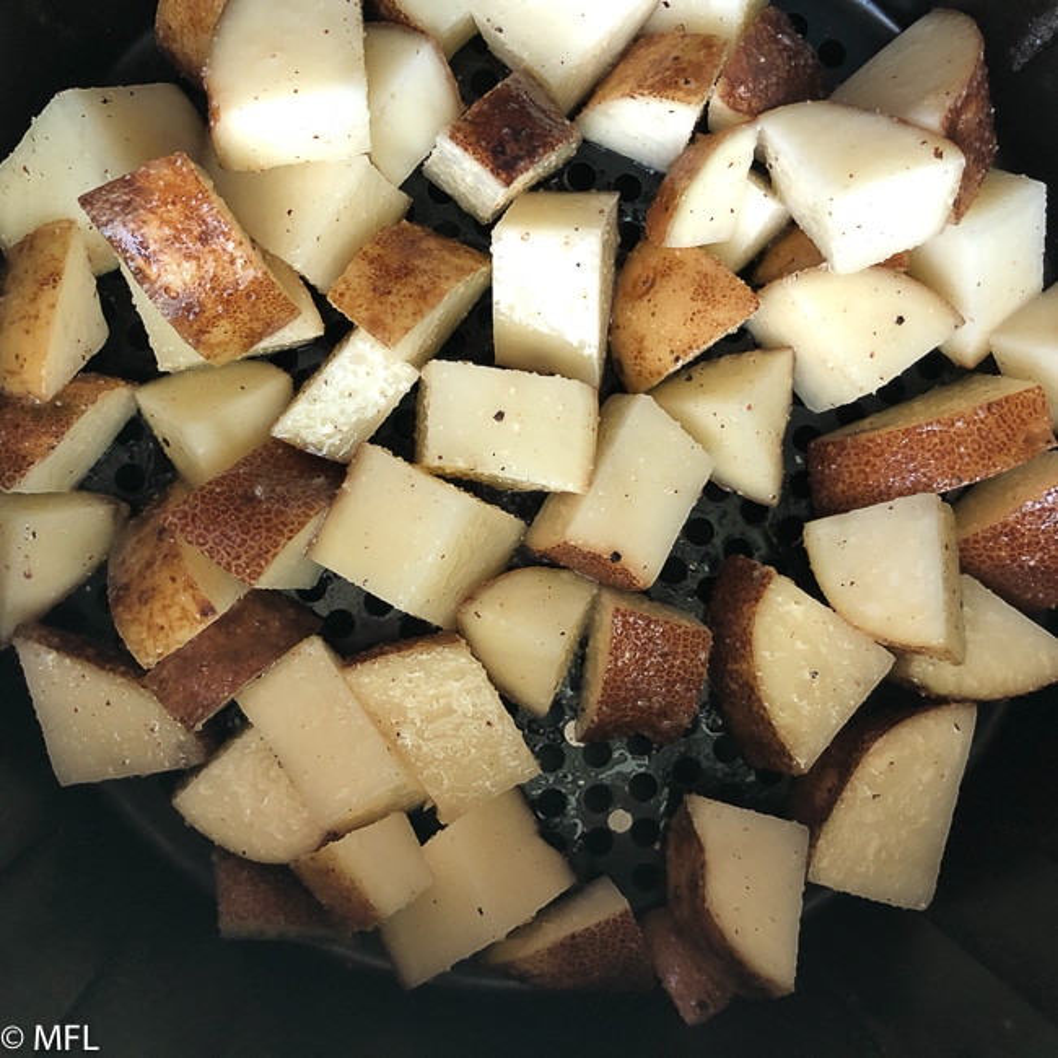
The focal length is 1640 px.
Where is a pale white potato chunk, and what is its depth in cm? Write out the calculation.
Position in the image: (412, 536)
Opposite edges: (331, 508), (502, 567)
Apparent span = sqrt((502 - 331)^2 + (567 - 508)^2) = 181 px
Real span ≈ 3.0 cm
Distance = focal length * real span / apparent span = 1640 * 3.0 / 181 = 27.2 cm
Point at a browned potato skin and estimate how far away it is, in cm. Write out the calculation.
Position in the image: (191, 256)
Opposite edges: (122, 176), (261, 341)
Apparent span = sqrt((261 - 122)^2 + (341 - 176)^2) = 216 px
Real span ≈ 3.4 cm
Distance = focal length * real span / apparent span = 1640 * 3.4 / 216 = 25.8 cm
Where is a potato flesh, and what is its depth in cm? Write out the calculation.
Position in the image: (897, 811)
Opposite edges: (853, 892), (956, 703)
Apparent span = sqrt((956 - 853)^2 + (892 - 703)^2) = 215 px
Real span ≈ 3.7 cm
Distance = focal length * real span / apparent span = 1640 * 3.7 / 215 = 28.2 cm
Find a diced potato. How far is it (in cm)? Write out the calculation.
Position in the image: (931, 441)
Opposite edges: (811, 480), (1045, 406)
Apparent span = sqrt((1045 - 811)^2 + (480 - 406)^2) = 245 px
Real span ≈ 4.2 cm
Distance = focal length * real span / apparent span = 1640 * 4.2 / 245 = 28.1 cm
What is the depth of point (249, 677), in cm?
27.7
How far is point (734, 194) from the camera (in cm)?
27.6
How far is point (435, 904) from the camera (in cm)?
28.4
